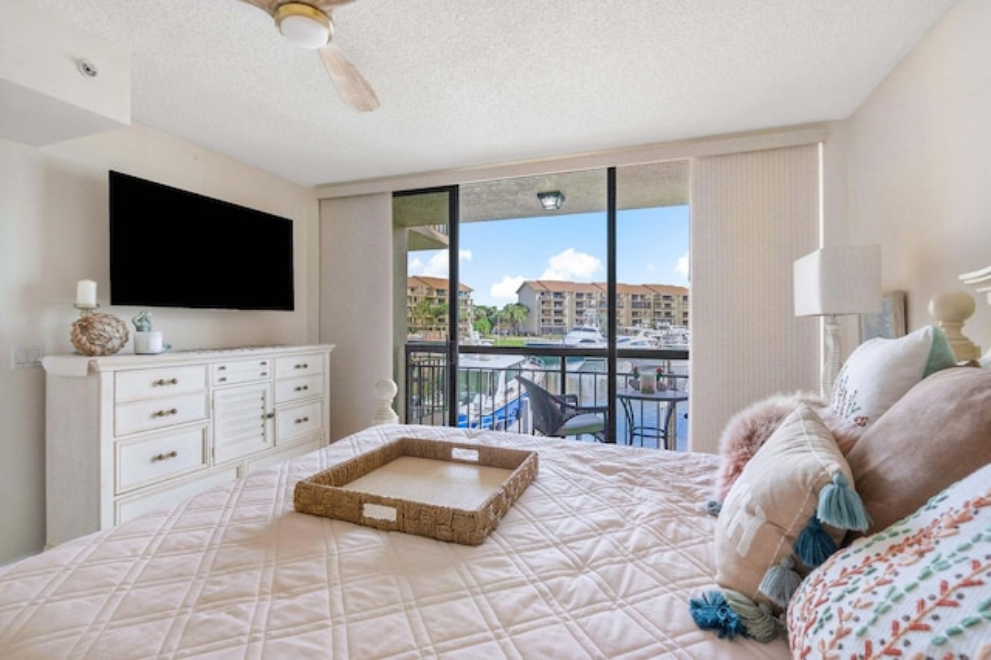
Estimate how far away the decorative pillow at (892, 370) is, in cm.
101.4
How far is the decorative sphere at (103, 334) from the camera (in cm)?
221.9
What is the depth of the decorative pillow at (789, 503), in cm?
75.6
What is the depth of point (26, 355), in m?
2.246
